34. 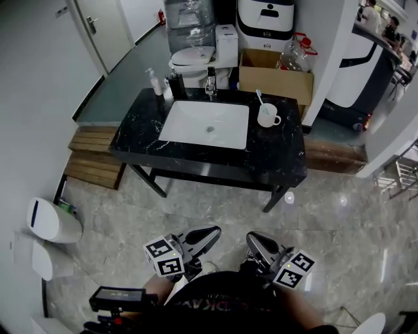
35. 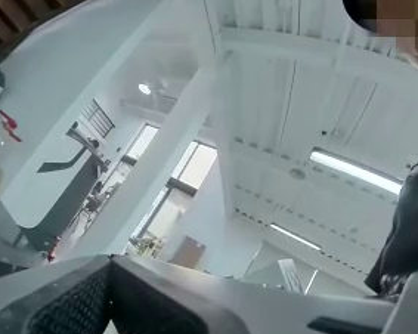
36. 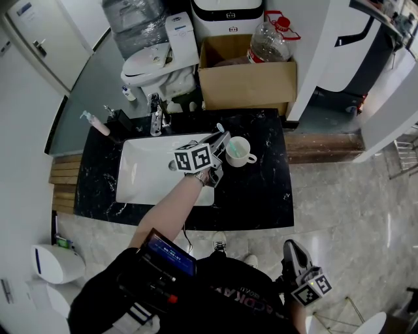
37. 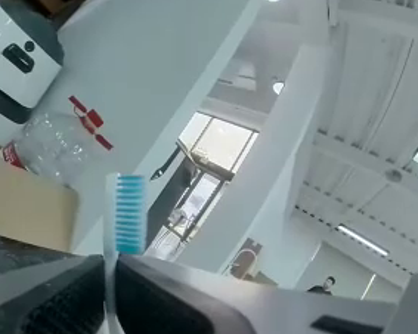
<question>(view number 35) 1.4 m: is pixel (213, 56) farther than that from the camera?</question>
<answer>Yep</answer>
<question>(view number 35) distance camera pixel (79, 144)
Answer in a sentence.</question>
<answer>The range from the camera to pixel (79, 144) is 1.43 m.</answer>
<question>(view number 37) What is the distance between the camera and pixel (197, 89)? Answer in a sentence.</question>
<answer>Pixel (197, 89) appears at a camera distance of 0.76 m.</answer>
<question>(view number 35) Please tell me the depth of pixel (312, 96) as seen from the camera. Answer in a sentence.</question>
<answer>The camera sees pixel (312, 96) at a depth of 2.32 m.</answer>
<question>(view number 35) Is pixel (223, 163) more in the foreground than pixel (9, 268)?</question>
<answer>Nope</answer>
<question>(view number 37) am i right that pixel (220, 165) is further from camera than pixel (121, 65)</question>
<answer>Yep</answer>
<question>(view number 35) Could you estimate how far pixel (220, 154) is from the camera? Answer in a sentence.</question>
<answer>From the lens, pixel (220, 154) is about 3.74 m away.</answer>
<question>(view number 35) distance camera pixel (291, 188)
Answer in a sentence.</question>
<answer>Looking through the camera, pixel (291, 188) is about 4.20 m away.</answer>
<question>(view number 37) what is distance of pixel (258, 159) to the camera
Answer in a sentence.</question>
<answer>The depth at pixel (258, 159) is 1.51 m.</answer>
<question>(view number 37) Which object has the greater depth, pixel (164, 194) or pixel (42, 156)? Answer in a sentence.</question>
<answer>Between pixel (164, 194) and pixel (42, 156), the one lying at greater depth is pixel (164, 194).</answer>
